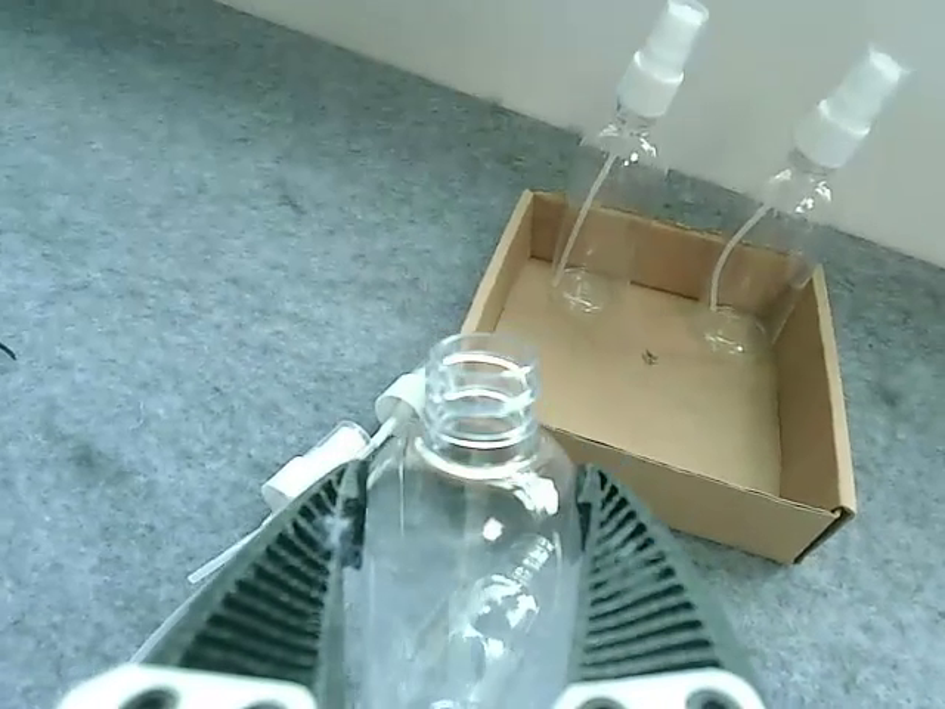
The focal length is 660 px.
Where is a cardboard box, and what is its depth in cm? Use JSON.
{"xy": [733, 443], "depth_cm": 29.9}
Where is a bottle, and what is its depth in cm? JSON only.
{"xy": [617, 170], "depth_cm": 29.8}
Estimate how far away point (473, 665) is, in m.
0.108
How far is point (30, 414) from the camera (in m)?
0.269
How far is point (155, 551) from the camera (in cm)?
23.6
